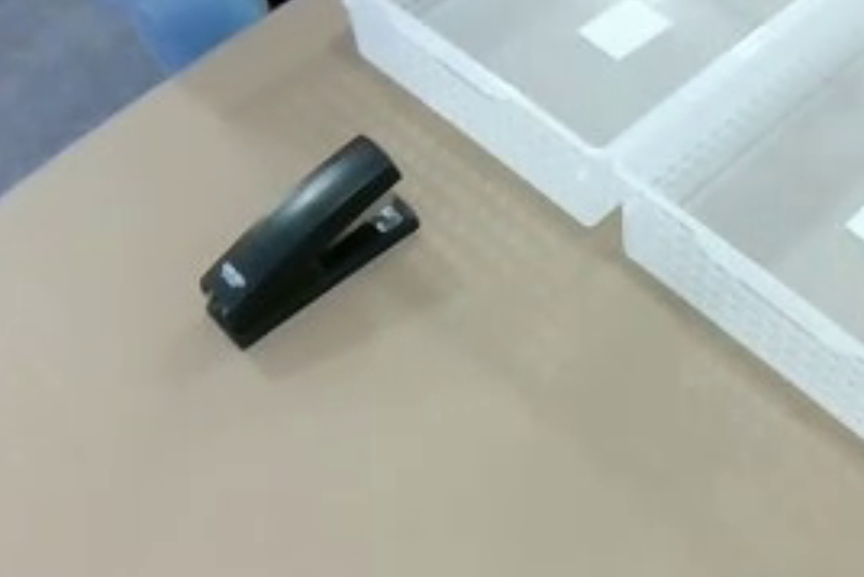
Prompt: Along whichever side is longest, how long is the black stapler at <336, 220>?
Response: It measures roughly 0.118 metres.

